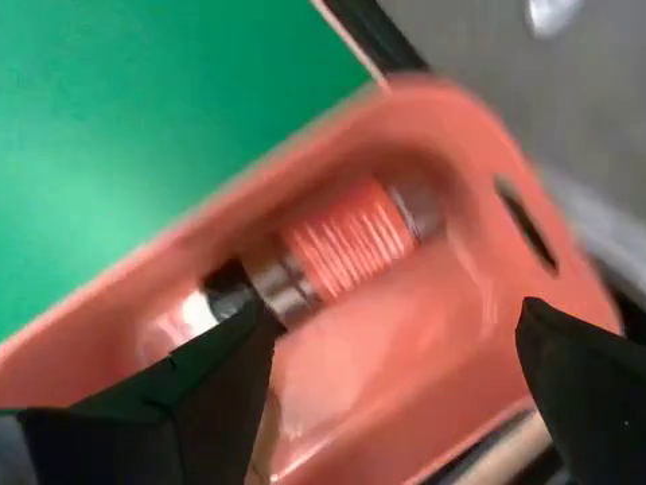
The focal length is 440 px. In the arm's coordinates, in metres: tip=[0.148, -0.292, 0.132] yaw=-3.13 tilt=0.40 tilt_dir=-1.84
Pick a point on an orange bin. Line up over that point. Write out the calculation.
Orange bin: pixel (459, 121)
Spot straight below the gripper: (354, 297)
Error right in the picture ~ 0.035 m
Error up in the picture ~ 0.069 m
Picture right, in the arm's axes = (cos(yaw), sin(yaw)) = (cos(-3.13), sin(-3.13)) = (-1.000, -0.012)
Picture up, in the arm's axes = (-sin(yaw), cos(yaw)) = (0.012, -1.000)
Move = error right * picture right + error up * picture up = 0.035 * (-1.000, -0.012) + 0.069 * (0.012, -1.000) = (-0.034, -0.069) m
New position = tip + move = (0.148, -0.292) + (-0.034, -0.069) = (0.114, -0.361) m
Length of the move = sqrt((-0.034)**2 + (-0.069)**2) = 0.077 m
Lined up to begin with (within 0.02 m)? 0.077 >= 0.02, so no
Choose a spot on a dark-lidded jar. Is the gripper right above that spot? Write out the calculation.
Dark-lidded jar: pixel (338, 249)
Spot straight below the gripper: (354, 297)
Error right in the picture ~ -0.008 m
Error up in the picture ~ 0.021 m
Picture right, in the arm's axes = (cos(yaw), sin(yaw)) = (cos(-3.13), sin(-3.13)) = (-1.000, -0.012)
Picture up, in the arm's axes = (-sin(yaw), cos(yaw)) = (0.012, -1.000)
Move = error right * picture right + error up * picture up = -0.008 * (-1.000, -0.012) + 0.021 * (0.012, -1.000) = (0.008, -0.021) m
New position = tip + move = (0.148, -0.292) + (0.008, -0.021) = (0.156, -0.313) m
Length of the move = sqrt(0.008**2 + (-0.021)**2) = 0.022 m
Lined up (within 0.02 m)? 0.022 >= 0.02, so no
